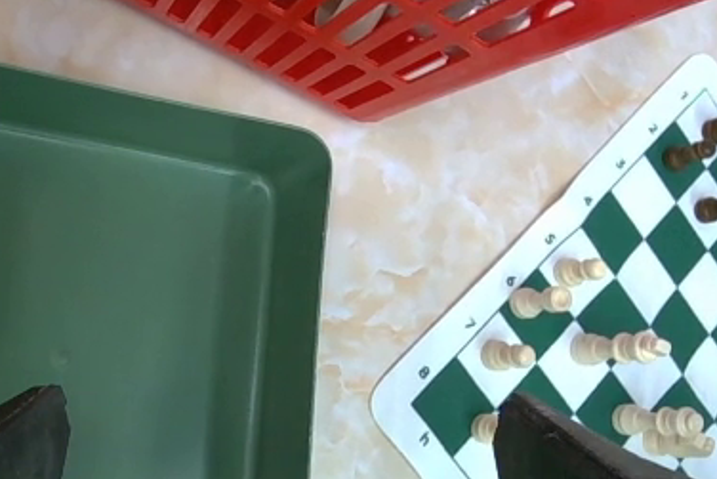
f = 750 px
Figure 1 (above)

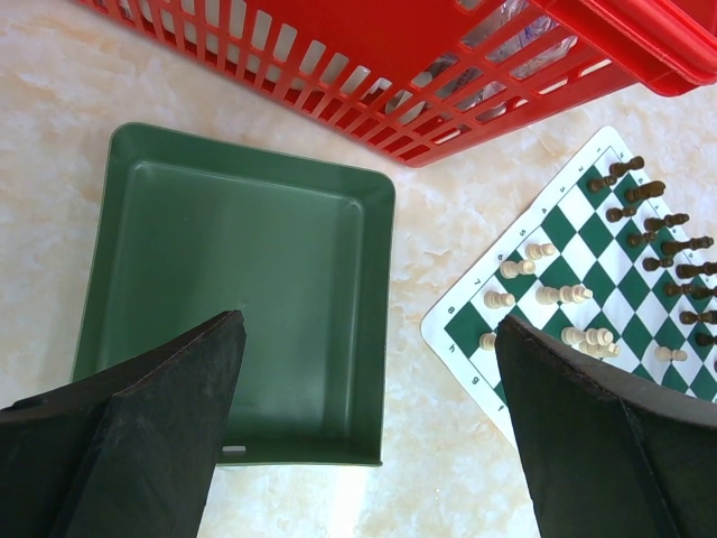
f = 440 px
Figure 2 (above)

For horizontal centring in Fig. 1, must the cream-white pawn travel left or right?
left
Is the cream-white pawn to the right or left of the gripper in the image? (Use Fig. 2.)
right
